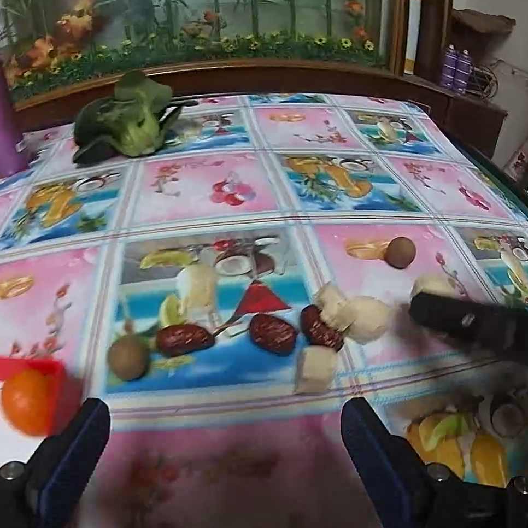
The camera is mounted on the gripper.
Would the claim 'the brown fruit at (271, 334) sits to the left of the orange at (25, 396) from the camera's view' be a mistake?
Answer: yes
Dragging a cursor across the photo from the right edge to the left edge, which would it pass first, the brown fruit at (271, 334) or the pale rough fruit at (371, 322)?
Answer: the pale rough fruit
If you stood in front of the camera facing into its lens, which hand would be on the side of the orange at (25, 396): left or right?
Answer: right
